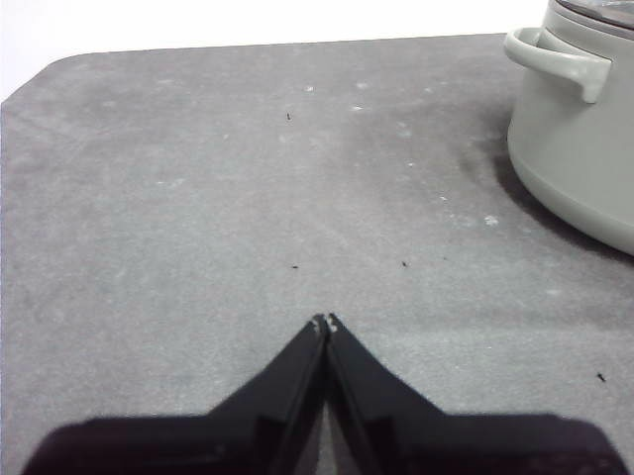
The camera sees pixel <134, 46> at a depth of 27.8 in.
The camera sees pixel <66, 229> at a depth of 13.3 in.
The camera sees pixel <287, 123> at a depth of 18.8 in.
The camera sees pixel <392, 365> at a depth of 9.4 in.
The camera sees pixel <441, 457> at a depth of 2.0 in.
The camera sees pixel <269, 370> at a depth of 3.8 in.
